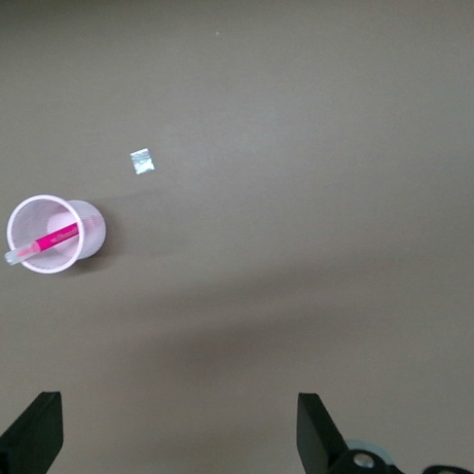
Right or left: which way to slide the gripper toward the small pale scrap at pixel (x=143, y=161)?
left
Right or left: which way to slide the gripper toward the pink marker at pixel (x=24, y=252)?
left
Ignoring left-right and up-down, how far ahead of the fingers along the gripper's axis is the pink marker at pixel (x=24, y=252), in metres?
0.30 m
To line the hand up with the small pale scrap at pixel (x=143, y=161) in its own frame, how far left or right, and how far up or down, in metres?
0.07 m to the left, 0.15 m up
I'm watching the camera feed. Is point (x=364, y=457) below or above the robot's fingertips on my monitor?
below
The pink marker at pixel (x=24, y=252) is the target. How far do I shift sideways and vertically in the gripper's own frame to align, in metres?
0.20 m to the left, 0.04 m up
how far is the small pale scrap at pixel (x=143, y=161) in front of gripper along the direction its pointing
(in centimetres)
38 cm
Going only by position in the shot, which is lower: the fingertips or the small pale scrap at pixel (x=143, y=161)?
the fingertips
